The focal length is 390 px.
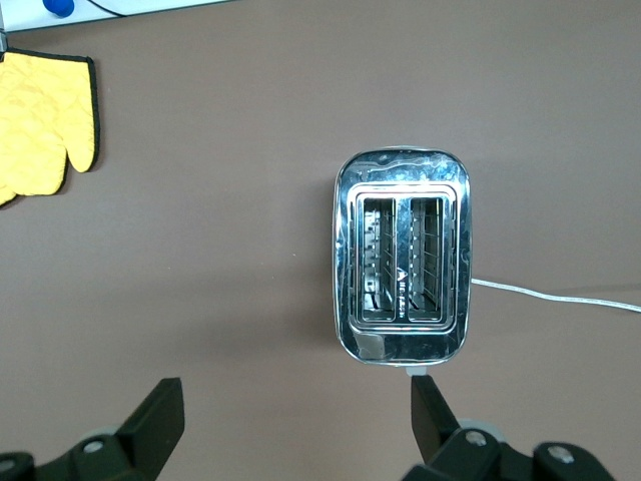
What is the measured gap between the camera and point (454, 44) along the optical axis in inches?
23.02

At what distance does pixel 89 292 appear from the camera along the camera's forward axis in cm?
64.8

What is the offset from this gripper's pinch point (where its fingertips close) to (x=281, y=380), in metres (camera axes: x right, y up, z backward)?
(-0.056, -0.167, -0.470)

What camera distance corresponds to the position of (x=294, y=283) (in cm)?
62.3

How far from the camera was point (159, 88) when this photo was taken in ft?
2.035

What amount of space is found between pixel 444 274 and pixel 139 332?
19.81 inches

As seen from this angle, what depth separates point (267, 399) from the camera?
0.637 meters

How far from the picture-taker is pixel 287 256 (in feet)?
2.037

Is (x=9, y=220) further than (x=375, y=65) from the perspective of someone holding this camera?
Yes

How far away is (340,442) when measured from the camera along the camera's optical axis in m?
0.634

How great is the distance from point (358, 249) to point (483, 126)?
1.035 ft

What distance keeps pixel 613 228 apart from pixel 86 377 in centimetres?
88.6

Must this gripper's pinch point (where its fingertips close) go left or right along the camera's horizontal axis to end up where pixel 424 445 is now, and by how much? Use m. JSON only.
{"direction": "right", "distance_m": 0.045}

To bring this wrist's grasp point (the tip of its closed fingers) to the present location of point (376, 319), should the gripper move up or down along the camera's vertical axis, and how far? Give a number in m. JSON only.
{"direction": "down", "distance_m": 0.029}

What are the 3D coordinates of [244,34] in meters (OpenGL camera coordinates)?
(-0.123, 0.326, -0.606)

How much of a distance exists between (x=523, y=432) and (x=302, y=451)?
14.03 inches

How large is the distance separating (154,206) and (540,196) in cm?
61.0

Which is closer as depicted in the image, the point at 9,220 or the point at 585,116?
the point at 585,116

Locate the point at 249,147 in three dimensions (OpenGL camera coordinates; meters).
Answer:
(-0.116, 0.150, -0.615)

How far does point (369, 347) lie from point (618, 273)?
1.421 feet

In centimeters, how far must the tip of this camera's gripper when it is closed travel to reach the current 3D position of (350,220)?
28.6

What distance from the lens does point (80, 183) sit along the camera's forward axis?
0.638 meters

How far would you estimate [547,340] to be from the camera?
1.973 feet

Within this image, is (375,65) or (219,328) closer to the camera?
(375,65)

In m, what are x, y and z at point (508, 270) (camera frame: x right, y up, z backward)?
(0.288, -0.044, -0.599)
